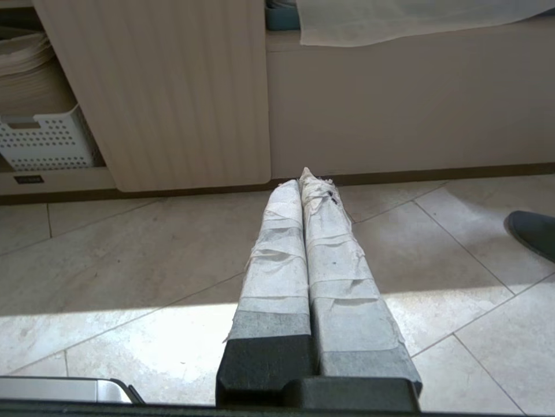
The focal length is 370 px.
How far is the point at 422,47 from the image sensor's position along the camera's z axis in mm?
774

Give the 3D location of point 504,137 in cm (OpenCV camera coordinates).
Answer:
(59.0, -18.4, 96.4)

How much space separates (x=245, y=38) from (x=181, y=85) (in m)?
0.169

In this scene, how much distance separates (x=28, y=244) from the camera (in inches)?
36.85

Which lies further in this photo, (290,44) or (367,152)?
(367,152)

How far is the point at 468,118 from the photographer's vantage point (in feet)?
2.987

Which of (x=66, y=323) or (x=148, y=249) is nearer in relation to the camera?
(x=66, y=323)

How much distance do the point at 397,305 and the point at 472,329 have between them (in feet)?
0.499

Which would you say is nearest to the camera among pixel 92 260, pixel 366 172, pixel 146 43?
pixel 146 43

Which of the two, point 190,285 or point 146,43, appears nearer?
point 146,43

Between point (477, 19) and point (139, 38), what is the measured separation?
688 millimetres

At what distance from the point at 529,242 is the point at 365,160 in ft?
1.453

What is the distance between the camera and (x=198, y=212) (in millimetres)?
996

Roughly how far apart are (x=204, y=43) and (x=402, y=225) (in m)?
0.630

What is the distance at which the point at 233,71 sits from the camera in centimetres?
76.7

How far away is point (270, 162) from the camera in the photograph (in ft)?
3.112

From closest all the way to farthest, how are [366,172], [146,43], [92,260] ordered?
[146,43] → [92,260] → [366,172]

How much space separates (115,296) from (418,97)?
828mm

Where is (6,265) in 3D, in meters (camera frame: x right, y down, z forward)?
(-0.668, 0.140, 0.892)

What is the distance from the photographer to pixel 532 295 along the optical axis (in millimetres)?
817

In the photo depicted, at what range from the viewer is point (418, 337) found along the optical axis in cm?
74.7

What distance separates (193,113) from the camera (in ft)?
2.730

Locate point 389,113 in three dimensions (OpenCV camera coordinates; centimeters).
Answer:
(26.6, -22.7, 88.5)
